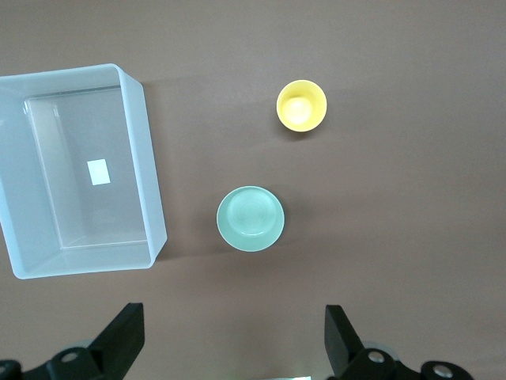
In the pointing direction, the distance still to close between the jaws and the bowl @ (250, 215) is 16.5in.
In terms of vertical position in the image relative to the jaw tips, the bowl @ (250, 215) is further up.
